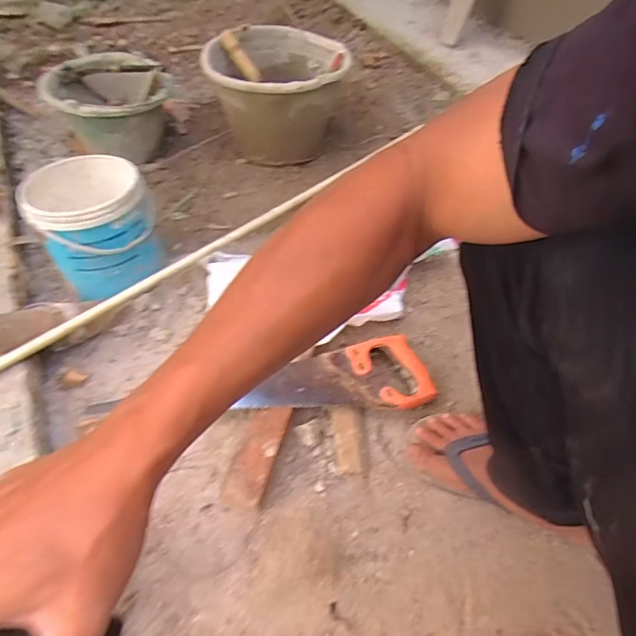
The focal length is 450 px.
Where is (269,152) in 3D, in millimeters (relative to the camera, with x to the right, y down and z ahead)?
(-108, -371, 1003)

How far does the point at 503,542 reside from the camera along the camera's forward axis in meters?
0.565

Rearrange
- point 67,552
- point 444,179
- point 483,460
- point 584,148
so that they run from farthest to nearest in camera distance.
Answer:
point 483,460 → point 444,179 → point 67,552 → point 584,148

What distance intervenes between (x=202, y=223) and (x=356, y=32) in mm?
887

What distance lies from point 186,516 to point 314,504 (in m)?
0.156

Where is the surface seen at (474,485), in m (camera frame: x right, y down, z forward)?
(0.194, 0.209, 0.565)

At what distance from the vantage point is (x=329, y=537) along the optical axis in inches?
21.61

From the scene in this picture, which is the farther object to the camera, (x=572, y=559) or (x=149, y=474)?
(x=572, y=559)

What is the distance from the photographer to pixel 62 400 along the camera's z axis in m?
0.658

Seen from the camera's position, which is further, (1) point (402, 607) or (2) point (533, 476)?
(1) point (402, 607)

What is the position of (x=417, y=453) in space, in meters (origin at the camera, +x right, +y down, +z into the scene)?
(0.133, 0.181, 0.607)

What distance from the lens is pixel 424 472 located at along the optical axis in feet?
1.976

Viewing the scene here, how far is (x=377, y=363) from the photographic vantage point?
2.284 feet

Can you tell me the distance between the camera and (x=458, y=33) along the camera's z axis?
114.8 cm

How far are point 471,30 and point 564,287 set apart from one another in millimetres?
1194

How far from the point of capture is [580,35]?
220 millimetres

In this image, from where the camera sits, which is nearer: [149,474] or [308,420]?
[149,474]

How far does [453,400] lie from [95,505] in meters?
0.534

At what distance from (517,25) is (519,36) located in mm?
26

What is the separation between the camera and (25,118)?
107.4 centimetres

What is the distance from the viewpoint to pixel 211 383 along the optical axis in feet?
0.838

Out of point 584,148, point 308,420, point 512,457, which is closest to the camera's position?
point 584,148

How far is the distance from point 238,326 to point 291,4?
1677mm
